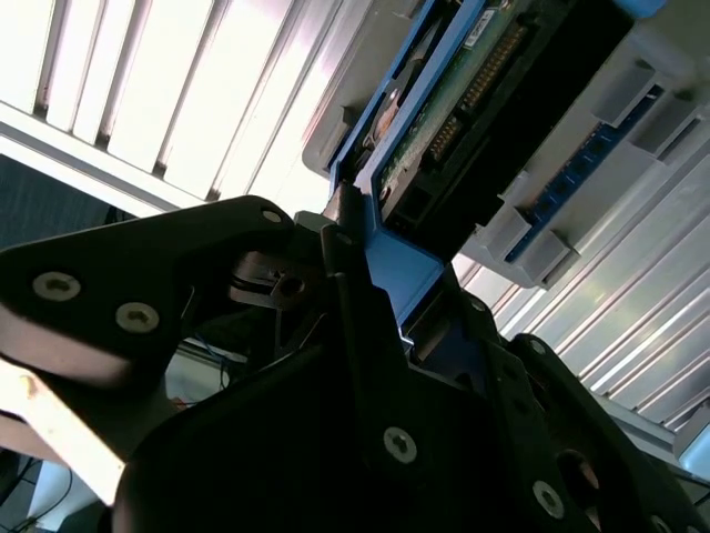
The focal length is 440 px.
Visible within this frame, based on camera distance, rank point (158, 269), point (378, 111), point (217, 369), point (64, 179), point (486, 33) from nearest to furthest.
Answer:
point (158, 269)
point (486, 33)
point (378, 111)
point (64, 179)
point (217, 369)

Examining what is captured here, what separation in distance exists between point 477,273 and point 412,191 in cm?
24.1

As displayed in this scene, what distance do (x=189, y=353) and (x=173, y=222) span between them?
127.6 centimetres

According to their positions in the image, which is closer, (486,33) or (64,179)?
(486,33)

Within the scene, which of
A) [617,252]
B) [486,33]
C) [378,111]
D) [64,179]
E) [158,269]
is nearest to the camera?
[158,269]

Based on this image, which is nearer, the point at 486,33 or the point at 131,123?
the point at 486,33

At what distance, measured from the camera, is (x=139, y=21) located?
0.840 feet

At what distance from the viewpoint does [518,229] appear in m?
0.30

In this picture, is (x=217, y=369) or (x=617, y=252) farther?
(x=217, y=369)

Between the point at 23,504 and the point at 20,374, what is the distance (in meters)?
2.25

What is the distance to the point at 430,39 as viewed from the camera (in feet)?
0.62

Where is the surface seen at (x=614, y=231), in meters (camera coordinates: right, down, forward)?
(0.195, -0.024, 0.327)

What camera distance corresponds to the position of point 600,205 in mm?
309

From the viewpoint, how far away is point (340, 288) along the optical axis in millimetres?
93

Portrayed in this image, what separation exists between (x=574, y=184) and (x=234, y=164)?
22.3 cm

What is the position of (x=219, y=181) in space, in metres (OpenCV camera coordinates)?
(-0.094, -0.058, 0.307)

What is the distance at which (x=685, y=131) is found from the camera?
264mm

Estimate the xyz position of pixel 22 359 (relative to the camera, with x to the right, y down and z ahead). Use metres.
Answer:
(-0.050, 0.014, 0.066)

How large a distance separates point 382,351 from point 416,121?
3.62 inches

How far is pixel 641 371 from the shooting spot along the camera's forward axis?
0.40 meters

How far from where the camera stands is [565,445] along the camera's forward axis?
99 millimetres

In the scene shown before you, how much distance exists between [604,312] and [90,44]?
0.42 meters

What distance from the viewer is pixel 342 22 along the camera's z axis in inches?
10.13
